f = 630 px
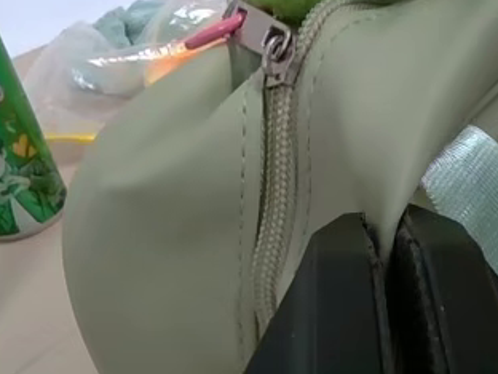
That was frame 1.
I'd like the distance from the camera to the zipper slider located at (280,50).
12.4 centimetres
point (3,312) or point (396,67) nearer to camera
Point (396,67)
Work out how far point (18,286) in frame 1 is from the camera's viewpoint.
34.6 centimetres
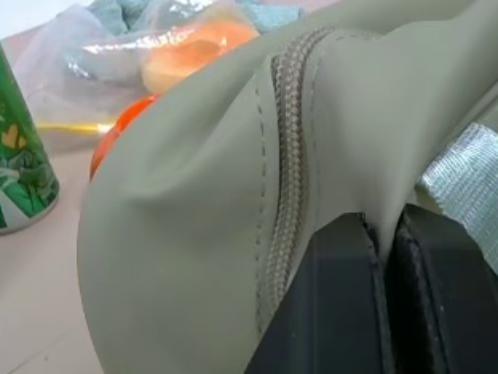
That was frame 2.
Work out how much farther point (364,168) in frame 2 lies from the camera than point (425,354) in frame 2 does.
3.7 centimetres
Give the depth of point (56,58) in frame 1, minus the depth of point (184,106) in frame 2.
36.9 centimetres
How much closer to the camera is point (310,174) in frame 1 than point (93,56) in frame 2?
34.5 centimetres
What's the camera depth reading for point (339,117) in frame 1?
10.9 centimetres
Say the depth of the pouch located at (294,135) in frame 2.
11.4 centimetres
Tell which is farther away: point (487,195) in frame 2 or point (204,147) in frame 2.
Point (204,147) in frame 2
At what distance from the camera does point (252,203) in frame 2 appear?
12.1 centimetres
